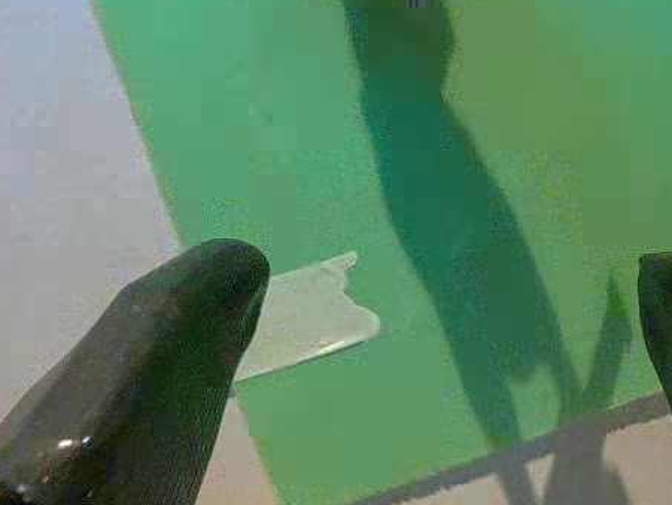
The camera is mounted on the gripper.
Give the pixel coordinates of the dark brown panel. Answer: not found
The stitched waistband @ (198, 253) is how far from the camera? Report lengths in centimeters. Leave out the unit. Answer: not in frame
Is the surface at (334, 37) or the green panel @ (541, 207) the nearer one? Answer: surface at (334, 37)
